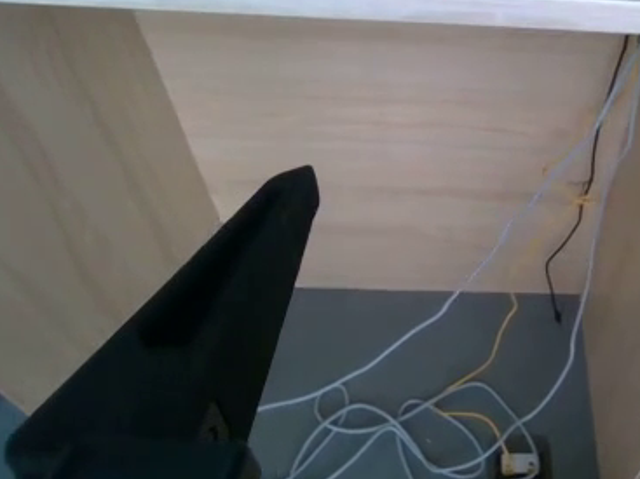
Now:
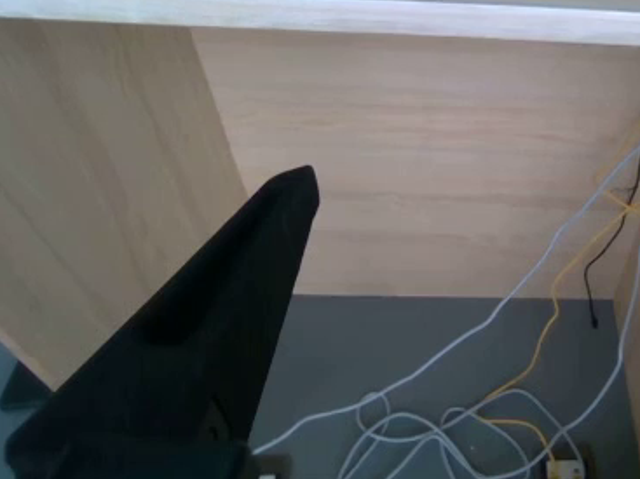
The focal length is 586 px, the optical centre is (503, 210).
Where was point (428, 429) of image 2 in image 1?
[384, 421]
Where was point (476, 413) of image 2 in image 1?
[434, 405]
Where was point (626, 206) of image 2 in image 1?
[577, 199]
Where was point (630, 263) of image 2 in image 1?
[590, 258]
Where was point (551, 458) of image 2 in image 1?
[505, 451]
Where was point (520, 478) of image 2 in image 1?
[474, 470]
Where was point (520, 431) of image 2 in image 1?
[476, 423]
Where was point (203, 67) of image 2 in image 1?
[152, 58]
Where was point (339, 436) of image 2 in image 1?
[295, 426]
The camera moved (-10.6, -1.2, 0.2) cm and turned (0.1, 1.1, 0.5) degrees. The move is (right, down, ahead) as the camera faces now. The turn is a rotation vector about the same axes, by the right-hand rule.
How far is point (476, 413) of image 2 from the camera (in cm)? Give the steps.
In image 1: (434, 405)
Lens distortion: small
With the camera's turn undone = (434, 405) rotated by (-0.1, -1.1, -0.5) degrees = (424, 407)
Disparity in x = 424 - 476 = -52 px
Pixels from centre = 424 - 503 = -79 px
Depth = (focal length * move right - pixels from centre * move ahead) / disparity = (586 * (-10.6) - (-79) * 0.2) / (-52) = (-6211.6 - (-15.8)) / (-52) = -6195.8 / (-52) = 119.2 cm
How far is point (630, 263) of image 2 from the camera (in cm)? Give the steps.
In image 1: (590, 258)
Lens distortion: small
With the camera's turn undone = (590, 258) rotated by (-0.1, -1.1, -0.5) degrees = (579, 258)
Disparity in x = 579 - 630 = -51 px
Pixels from centre = 579 - 503 = 76 px
Depth = (focal length * move right - pixels from centre * move ahead) / disparity = (586 * (-10.6) - 76 * 0.2) / (-51) = (-6211.6 - 15.2) / (-51) = -6226.8 / (-51) = 122.1 cm
